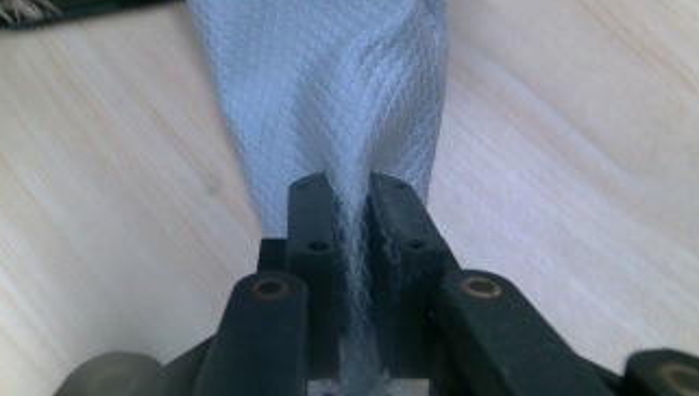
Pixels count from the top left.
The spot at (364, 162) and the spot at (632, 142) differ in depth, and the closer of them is the spot at (364, 162).
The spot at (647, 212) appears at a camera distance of 127 millimeters.
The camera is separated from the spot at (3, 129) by 141 millimeters.
